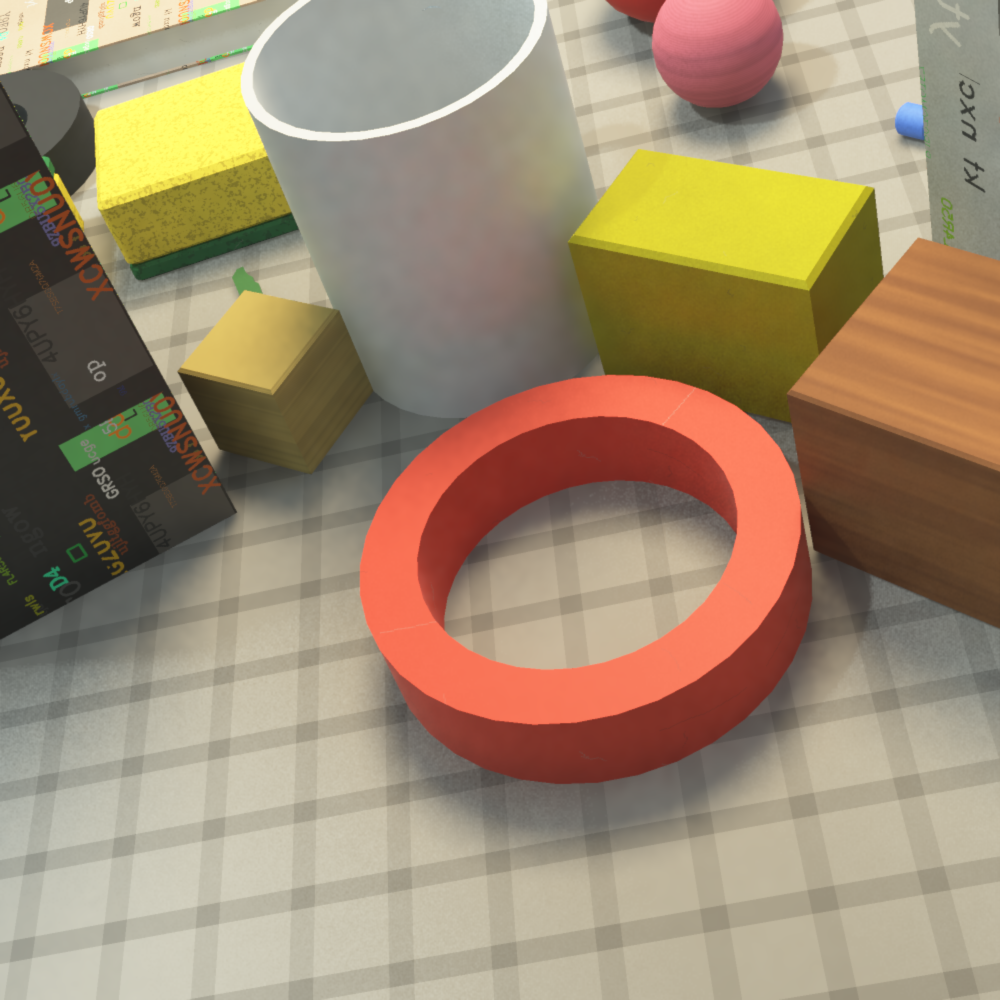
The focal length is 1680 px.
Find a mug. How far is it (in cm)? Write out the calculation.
Position in the image: (433, 191)
Edges: (300, 230), (586, 156)
Apparent span = √((586 − 300)² + (230 − 156)²) = 295 px
Actual span ≈ 7.7 cm
Depth = focal length × actual span / apparent span = 1680 × 7.7 / 295 = 43.9 cm
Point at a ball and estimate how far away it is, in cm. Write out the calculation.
Position in the image: (717, 48)
Edges: (653, 54), (781, 54)
Apparent span = 781 − 653 = 128 px
Actual span ≈ 3.8 cm
Depth = focal length × actual span / apparent span = 1680 × 3.8 / 128 = 49.9 cm
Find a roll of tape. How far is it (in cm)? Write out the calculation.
Position in the image: (634, 690)
Edges: (394, 678), (793, 478)
Apparent span = √((793 − 394)² + (678 − 478)²) = 446 px
Actual span ≈ 10.2 cm
Depth = focal length × actual span / apparent span = 1680 × 10.2 / 446 = 38.4 cm
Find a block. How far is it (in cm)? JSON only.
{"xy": [724, 274], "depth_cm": 39.8}
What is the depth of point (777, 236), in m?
0.40
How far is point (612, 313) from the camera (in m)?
0.43
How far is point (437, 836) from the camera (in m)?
0.37
